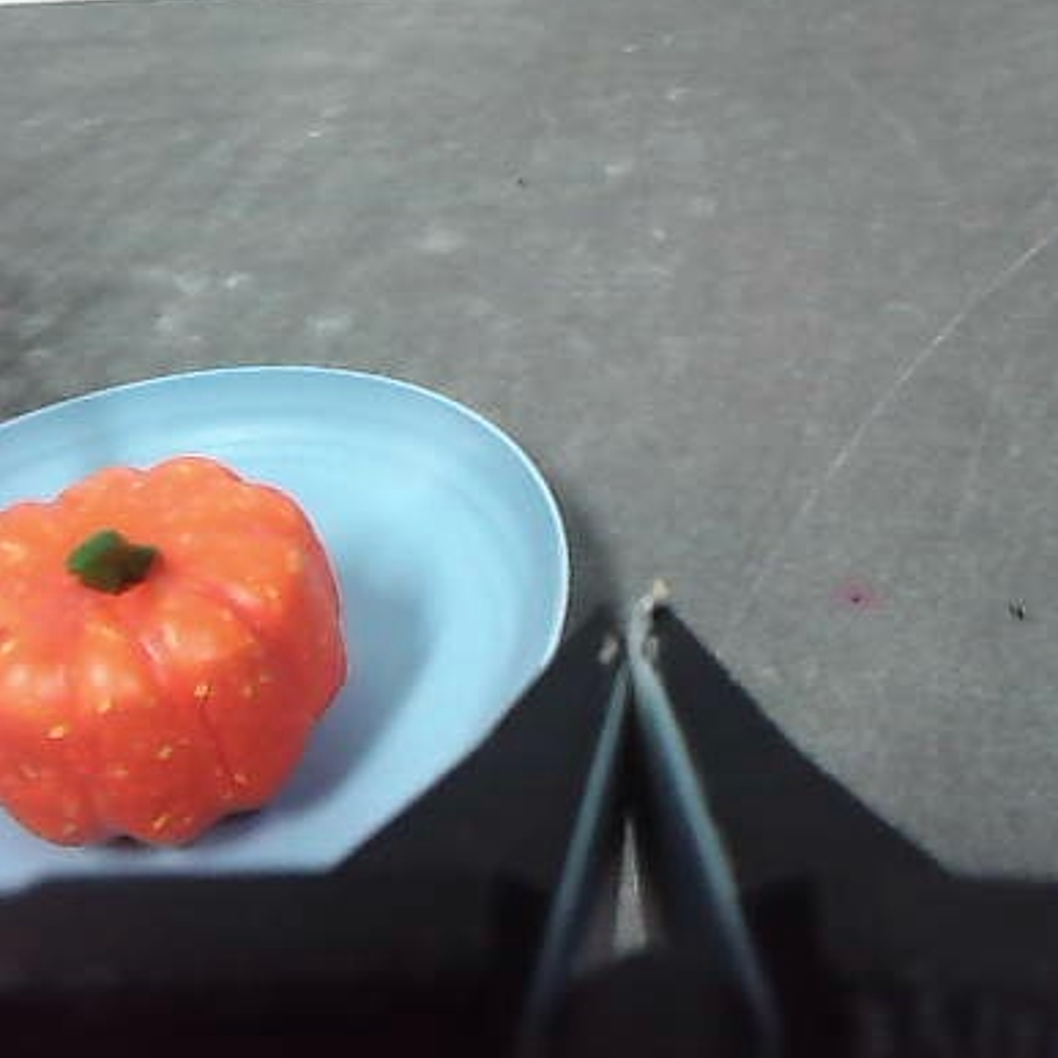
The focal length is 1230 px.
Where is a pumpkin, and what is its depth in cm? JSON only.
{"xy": [135, 646], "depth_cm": 22.7}
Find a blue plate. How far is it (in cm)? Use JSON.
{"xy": [457, 539], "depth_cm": 31.9}
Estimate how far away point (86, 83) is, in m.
0.65
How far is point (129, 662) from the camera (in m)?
0.23
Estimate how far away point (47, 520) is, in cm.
25.5
